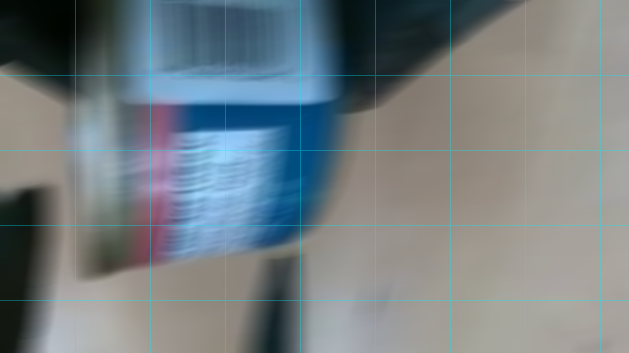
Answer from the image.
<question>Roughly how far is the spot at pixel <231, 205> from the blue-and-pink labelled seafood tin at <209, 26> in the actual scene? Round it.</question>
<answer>3 cm.</answer>
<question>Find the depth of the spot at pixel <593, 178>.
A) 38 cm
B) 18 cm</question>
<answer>B</answer>
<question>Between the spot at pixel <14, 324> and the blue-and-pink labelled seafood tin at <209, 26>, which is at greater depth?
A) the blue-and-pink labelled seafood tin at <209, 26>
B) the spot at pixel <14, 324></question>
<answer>B</answer>
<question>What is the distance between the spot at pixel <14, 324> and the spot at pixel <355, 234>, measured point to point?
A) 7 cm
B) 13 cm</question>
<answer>B</answer>
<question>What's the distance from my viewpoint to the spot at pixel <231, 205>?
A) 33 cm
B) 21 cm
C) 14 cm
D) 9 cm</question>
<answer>D</answer>
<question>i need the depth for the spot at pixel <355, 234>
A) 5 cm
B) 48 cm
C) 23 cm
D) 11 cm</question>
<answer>C</answer>
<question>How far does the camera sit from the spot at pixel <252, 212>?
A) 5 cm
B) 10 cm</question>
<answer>B</answer>
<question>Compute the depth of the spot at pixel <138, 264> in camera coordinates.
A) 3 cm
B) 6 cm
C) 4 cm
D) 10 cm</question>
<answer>D</answer>
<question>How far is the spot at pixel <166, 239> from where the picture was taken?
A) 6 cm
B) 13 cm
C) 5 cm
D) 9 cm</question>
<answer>D</answer>
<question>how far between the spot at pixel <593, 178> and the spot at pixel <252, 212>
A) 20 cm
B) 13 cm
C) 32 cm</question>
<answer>B</answer>
